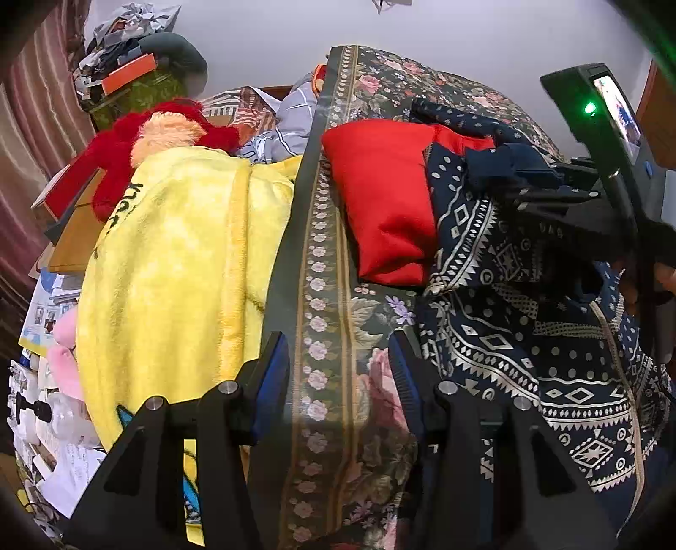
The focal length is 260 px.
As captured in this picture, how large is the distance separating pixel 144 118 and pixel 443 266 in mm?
525

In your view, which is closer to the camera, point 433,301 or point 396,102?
point 433,301

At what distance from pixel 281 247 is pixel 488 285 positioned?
17.1 cm

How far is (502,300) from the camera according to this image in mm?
192

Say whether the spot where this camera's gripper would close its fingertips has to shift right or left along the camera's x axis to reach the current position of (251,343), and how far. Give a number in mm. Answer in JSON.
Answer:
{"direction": "left", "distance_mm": 58}

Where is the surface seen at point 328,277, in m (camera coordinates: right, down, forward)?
(-0.008, 0.004, 0.198)

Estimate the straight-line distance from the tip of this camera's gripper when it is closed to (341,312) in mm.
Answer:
47

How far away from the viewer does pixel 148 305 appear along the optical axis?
5.37 inches

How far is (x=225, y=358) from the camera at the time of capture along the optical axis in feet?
0.481

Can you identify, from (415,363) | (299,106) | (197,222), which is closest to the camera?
(415,363)

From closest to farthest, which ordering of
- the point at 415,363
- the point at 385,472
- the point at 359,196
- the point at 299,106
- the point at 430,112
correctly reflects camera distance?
the point at 415,363 < the point at 385,472 < the point at 359,196 < the point at 430,112 < the point at 299,106

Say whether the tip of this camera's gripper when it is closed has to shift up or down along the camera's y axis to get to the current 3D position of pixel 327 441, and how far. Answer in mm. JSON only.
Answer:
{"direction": "down", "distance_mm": 57}

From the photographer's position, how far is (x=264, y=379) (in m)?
0.084

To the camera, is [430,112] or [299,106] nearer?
[430,112]

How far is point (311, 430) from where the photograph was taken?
0.395 feet

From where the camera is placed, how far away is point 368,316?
180 mm

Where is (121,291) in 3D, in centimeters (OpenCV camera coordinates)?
(-14.9, 1.3, 13.0)

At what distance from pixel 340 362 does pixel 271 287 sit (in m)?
0.069

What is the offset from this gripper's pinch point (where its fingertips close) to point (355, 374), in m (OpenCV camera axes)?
(0.010, 0.027, 0.018)

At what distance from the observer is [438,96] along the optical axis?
472 mm

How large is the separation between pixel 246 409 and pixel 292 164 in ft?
1.165

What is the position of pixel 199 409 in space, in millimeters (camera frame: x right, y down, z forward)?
(-42, 42, 62)

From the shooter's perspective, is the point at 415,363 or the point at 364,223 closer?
the point at 415,363

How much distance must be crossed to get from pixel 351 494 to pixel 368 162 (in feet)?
0.863

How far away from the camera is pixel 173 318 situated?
0.140 meters

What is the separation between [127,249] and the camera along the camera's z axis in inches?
5.74

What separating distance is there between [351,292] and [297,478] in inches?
5.19
